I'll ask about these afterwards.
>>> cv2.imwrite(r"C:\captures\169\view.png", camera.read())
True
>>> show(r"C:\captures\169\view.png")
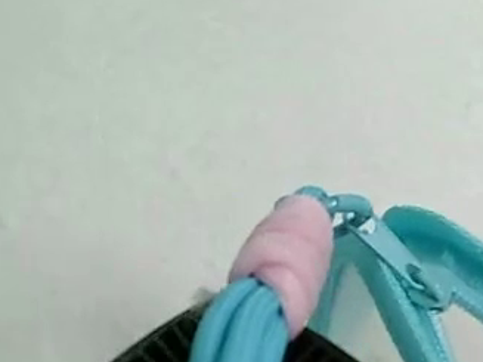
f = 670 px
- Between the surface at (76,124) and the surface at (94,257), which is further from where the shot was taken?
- The surface at (76,124)
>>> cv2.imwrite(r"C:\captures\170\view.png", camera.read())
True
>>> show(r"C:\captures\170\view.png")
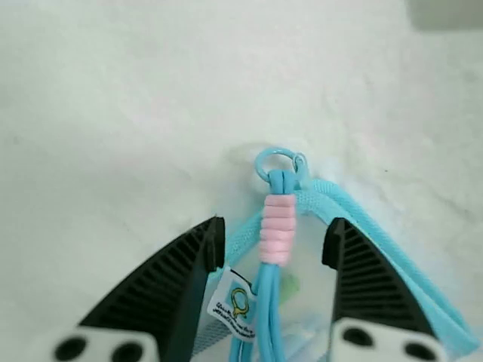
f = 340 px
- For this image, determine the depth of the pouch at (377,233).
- Approx. 6.6 inches
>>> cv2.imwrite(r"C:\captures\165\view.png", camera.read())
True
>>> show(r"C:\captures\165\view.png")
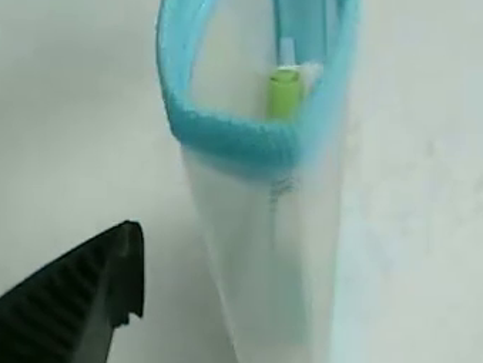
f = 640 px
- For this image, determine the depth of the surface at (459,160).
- Approx. 13.6 inches
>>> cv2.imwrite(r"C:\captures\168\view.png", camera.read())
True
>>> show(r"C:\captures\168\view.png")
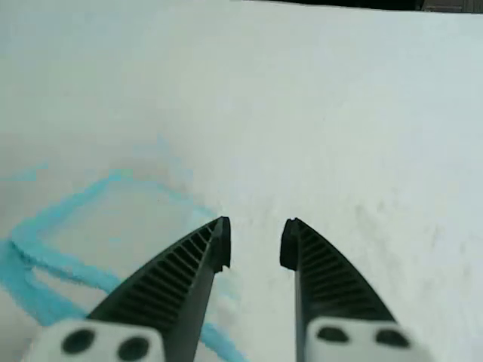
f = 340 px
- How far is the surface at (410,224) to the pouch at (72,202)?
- Approx. 14.6 inches
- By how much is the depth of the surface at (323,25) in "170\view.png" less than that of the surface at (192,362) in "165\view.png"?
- 6.2 inches
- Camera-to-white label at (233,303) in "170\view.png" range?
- Approx. 6.2 inches
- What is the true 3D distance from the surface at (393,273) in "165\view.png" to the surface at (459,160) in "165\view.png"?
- Approx. 2.9 inches
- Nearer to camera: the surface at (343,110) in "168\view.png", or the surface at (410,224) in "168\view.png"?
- The surface at (410,224) in "168\view.png"
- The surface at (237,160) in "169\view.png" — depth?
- Approx. 17.4 inches
